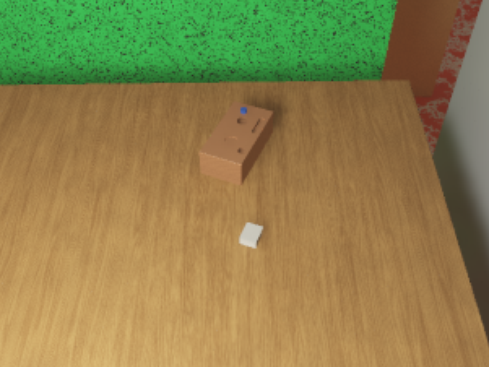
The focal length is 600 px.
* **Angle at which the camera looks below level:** 47°
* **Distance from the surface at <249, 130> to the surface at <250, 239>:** 24.8 centimeters
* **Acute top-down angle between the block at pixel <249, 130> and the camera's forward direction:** 23°
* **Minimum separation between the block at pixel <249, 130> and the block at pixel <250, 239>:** 10.7 centimeters
